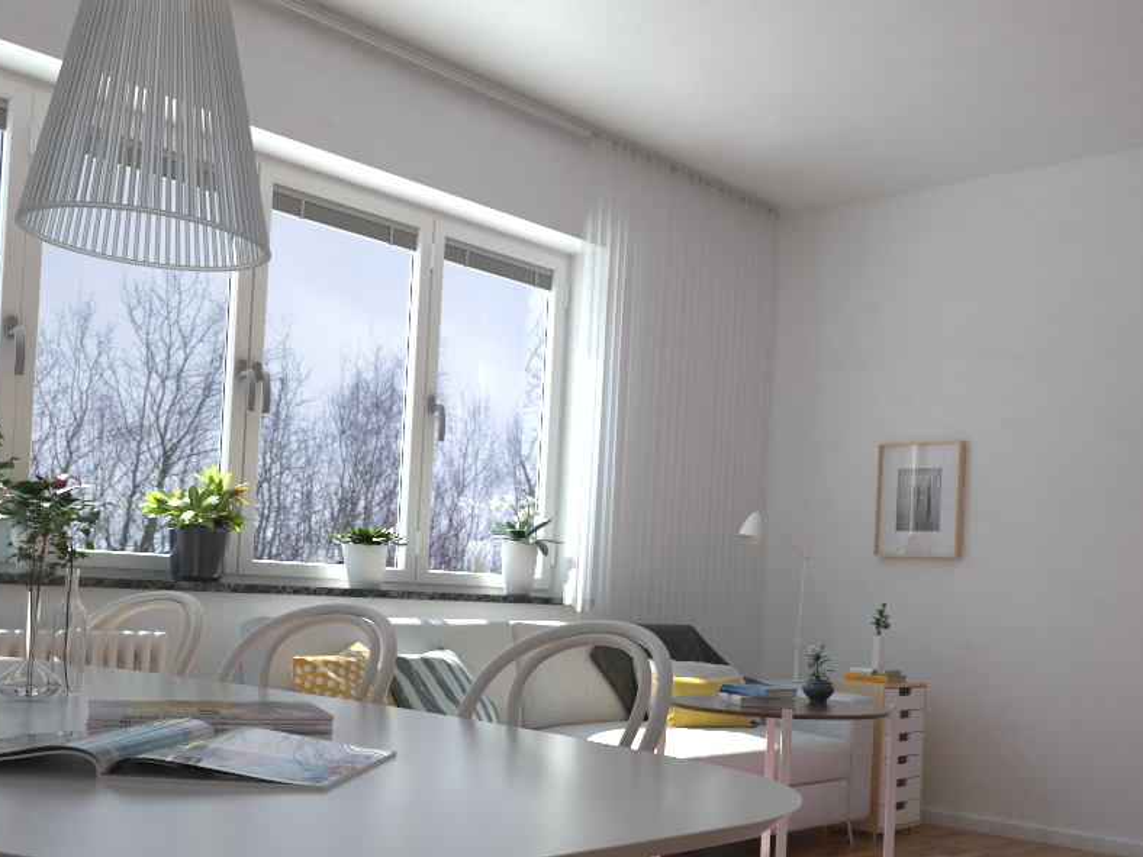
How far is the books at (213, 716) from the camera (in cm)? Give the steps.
Endpoints: (88, 716), (333, 717)
True size ≈ 30.4 cm
Size in the image = √((333 − 88)² + (717 − 716)²) = 245 px
Focal length ≈ 1290 px
Depth = focal length × true size ÷ size in the image = 1290 × 30.4 ÷ 245 = 160.1 cm
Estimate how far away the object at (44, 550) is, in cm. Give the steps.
Endpoints: (42, 475), (49, 696)
True size ≈ 33.2 cm
Size in the image = √((49 − 42)² + (696 − 475)²) = 221 px
Depth = focal length × true size ÷ size in the image = 1290 × 33.2 ÷ 221 = 193.8 cm
